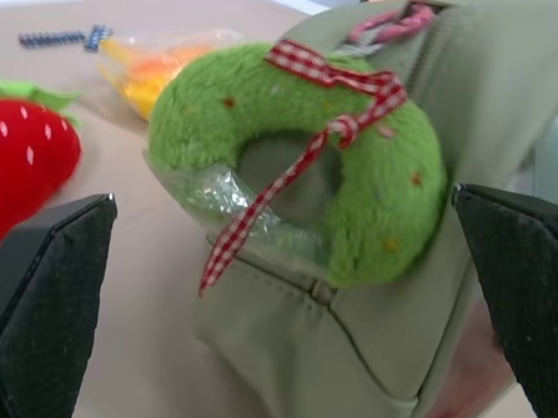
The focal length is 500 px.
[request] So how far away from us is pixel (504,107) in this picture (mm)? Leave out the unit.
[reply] 115
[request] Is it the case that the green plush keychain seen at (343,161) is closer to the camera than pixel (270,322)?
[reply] Yes.
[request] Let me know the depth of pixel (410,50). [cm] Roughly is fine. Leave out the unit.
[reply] 12
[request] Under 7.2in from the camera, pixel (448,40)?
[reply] Yes.
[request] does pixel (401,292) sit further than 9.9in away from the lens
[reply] No.
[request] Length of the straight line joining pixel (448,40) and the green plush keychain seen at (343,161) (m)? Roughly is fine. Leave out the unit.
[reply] 0.04
